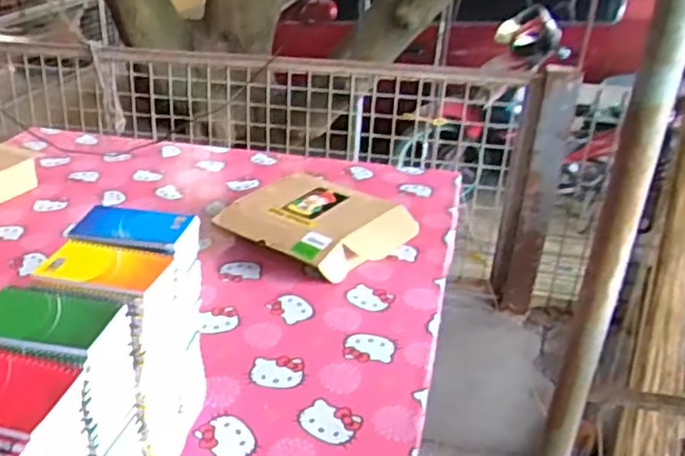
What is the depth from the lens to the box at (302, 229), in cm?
133.2
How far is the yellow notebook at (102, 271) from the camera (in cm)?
72.0
